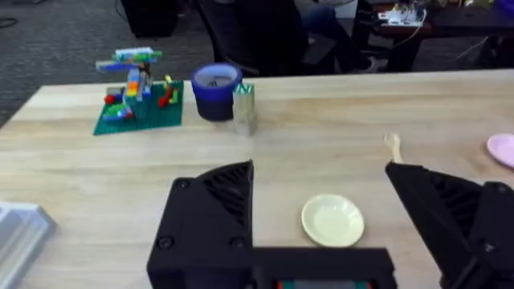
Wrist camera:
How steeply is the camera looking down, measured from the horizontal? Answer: around 43 deg
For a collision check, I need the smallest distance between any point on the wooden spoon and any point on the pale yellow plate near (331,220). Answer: around 122mm
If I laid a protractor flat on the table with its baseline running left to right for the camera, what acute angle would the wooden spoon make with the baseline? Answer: around 88 deg
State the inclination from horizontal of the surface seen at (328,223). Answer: around 2 deg
